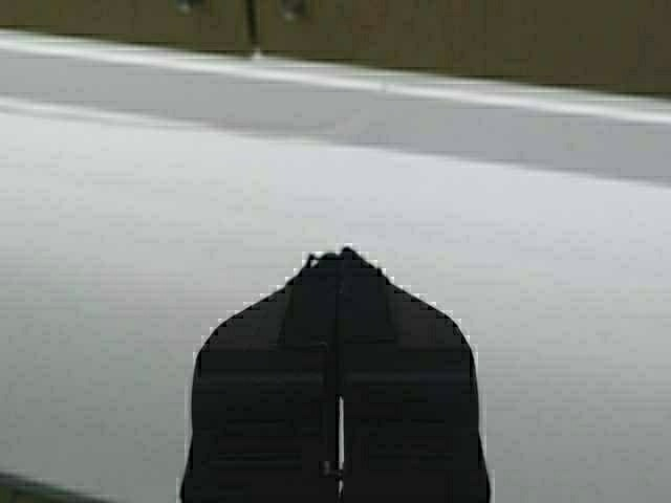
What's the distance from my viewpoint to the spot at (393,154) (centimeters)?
83 centimeters

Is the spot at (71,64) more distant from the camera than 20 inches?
yep

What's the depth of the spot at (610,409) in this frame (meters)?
0.59 meters

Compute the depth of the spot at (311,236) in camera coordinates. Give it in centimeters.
75 centimeters

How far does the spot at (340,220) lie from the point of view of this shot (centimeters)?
76 centimeters

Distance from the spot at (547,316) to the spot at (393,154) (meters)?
0.28 meters

